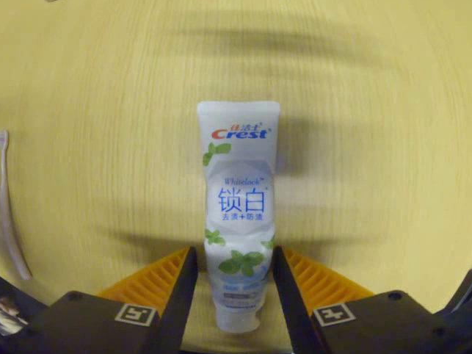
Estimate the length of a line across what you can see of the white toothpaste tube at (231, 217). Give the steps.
Physical span ≈ 3.4 cm
Edge pixels: (205, 217), (273, 218)
Span in the image = √((273 − 205)² + (218 − 217)²) = 68 px
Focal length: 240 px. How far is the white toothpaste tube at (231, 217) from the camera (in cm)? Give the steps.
Distance = focal length × physical span / span in the image = 240 × 3.4 / 68 = 12.0 cm
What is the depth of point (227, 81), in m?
0.142
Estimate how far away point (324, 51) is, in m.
0.140
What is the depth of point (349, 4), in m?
0.143
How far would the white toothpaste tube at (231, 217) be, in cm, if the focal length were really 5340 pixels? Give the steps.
Distance = focal length × physical span / span in the image = 5340 × 3.4 / 68 = 267.0 cm
